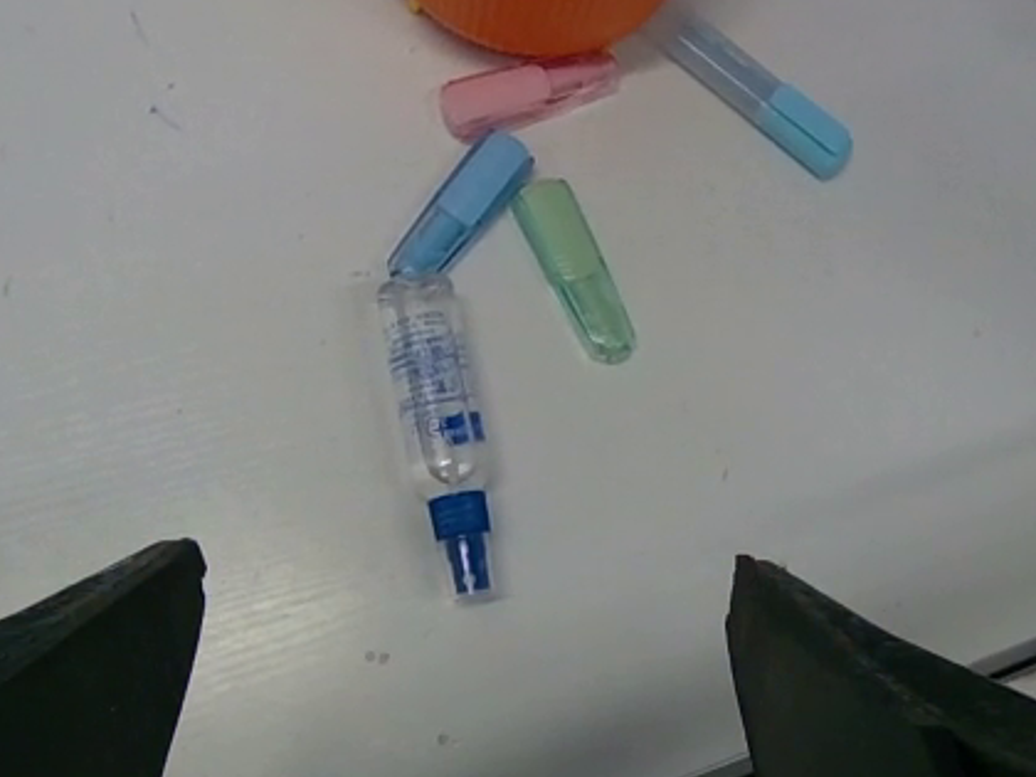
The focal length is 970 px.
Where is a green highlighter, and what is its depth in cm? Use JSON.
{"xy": [551, 215], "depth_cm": 41.7}
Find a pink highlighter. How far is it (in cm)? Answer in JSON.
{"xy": [501, 99], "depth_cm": 42.8}
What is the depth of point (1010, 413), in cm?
44.0
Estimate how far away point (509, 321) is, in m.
0.42
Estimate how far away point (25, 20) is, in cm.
41.9
